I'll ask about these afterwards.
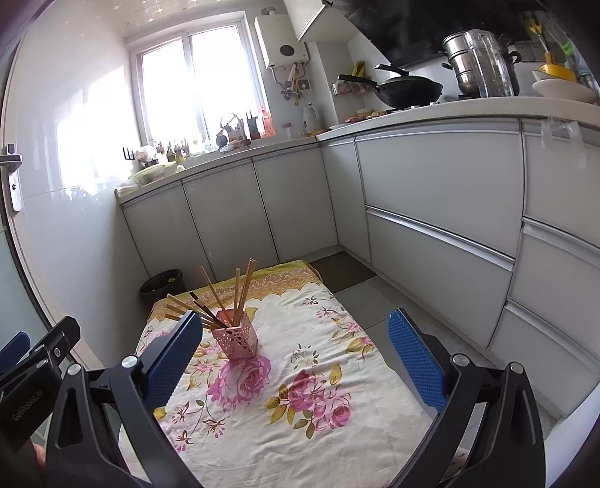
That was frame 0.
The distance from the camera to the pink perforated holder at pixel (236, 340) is 46 cm.
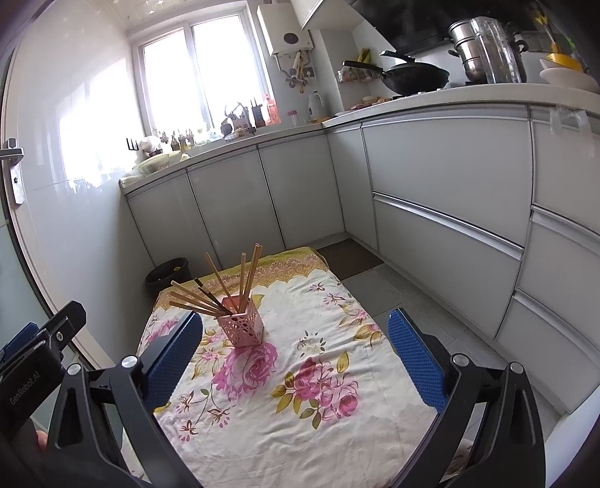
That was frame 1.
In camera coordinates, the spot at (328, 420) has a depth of 29 cm.
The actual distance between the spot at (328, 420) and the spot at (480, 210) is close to 60 cm.
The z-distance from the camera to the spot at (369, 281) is 109 cm.
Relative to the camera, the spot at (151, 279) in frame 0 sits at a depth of 112 cm.
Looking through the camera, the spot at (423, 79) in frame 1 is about 64 cm away.
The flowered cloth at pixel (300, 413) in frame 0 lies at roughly 33 cm from the camera.
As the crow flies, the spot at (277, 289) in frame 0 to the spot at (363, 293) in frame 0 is 56 cm.
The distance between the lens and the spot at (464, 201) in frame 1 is 51 cm.
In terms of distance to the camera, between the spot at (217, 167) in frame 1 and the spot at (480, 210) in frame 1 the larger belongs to the spot at (217, 167) in frame 1.
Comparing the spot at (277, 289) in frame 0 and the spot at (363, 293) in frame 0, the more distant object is the spot at (363, 293) in frame 0.
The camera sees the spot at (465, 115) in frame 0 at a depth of 37 cm.
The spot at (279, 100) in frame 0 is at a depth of 158 cm.
